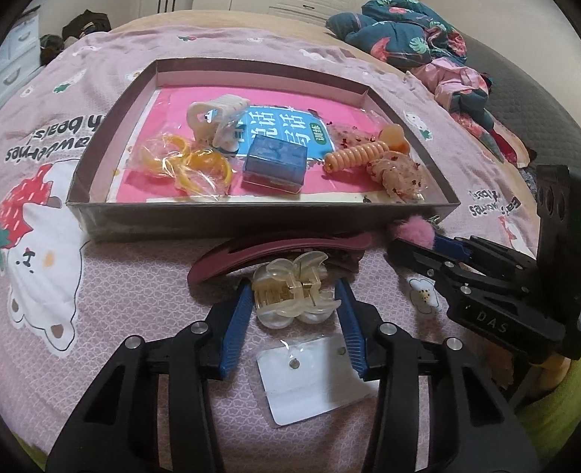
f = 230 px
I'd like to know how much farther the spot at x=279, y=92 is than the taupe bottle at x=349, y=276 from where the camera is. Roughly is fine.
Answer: Not in view.
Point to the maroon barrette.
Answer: x=278, y=249
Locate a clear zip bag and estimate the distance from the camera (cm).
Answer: Not in the image.
